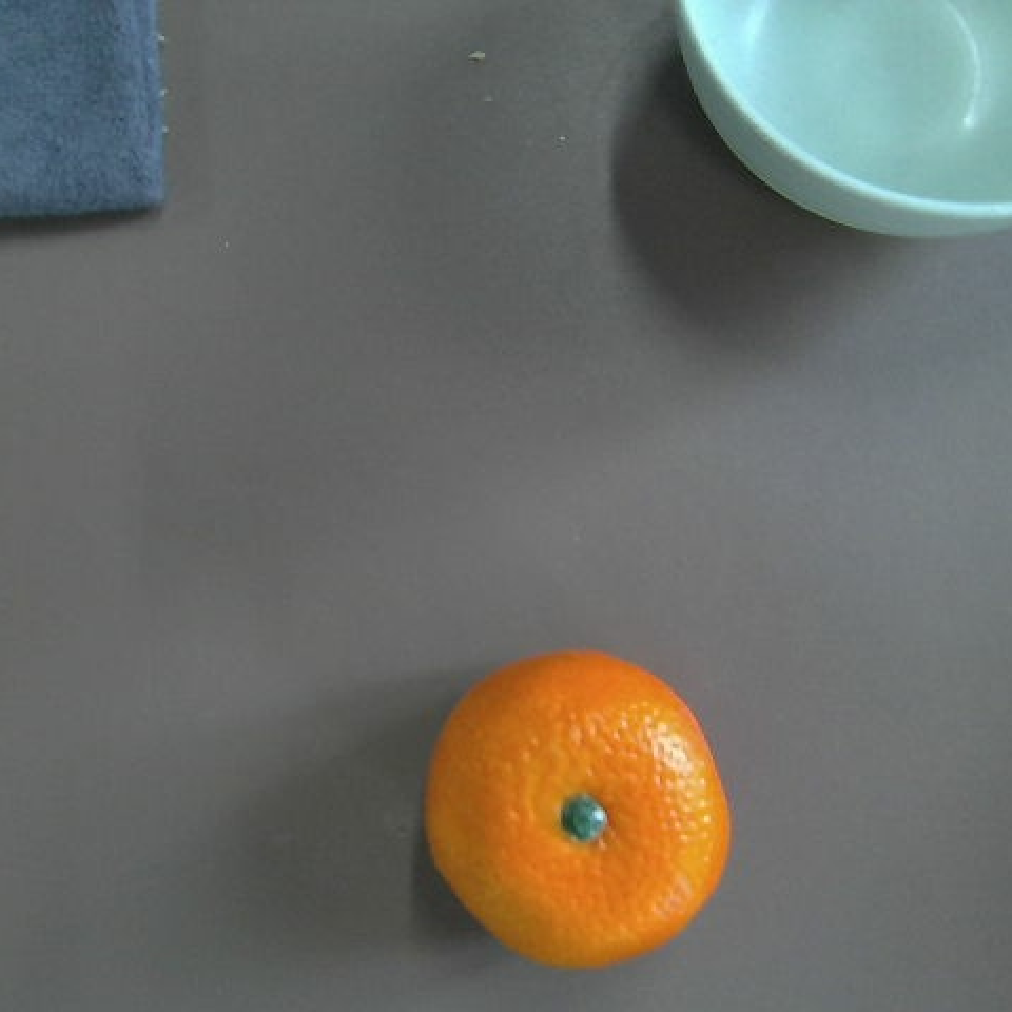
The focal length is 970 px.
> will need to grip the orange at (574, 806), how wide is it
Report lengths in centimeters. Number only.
6.4
